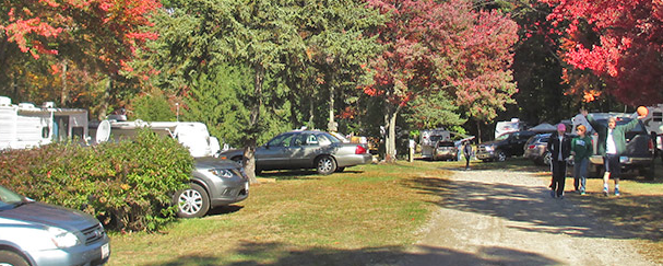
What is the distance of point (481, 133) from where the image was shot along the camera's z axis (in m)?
51.2

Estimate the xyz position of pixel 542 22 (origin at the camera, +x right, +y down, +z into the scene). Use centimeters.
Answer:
(1133, -593, 3565)

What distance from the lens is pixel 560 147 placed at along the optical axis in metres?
13.2

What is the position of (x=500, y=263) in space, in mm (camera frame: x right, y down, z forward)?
(1931, 1479, 7675)

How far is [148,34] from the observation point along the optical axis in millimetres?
16301

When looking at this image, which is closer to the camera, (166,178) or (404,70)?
(166,178)

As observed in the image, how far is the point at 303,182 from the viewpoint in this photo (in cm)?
1828

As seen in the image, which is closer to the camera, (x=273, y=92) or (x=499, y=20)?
(x=273, y=92)

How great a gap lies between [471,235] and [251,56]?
26.7 ft

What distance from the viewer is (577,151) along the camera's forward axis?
45.6ft

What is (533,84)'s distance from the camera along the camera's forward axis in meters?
42.7

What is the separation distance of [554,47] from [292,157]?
70.7 ft

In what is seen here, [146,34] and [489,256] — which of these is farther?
[146,34]

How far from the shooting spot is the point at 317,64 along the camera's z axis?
1837cm

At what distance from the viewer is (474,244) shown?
347 inches

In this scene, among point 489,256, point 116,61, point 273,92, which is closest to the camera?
point 489,256

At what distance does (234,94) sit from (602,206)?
1883 centimetres

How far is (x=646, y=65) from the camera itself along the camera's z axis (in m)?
19.2

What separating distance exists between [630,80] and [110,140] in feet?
50.5

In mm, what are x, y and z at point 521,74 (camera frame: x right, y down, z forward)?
(11133, -3396, 38980)

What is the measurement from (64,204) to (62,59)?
1367 cm

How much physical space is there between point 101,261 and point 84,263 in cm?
31

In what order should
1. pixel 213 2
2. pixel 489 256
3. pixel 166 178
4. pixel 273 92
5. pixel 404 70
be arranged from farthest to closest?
pixel 404 70, pixel 273 92, pixel 213 2, pixel 166 178, pixel 489 256
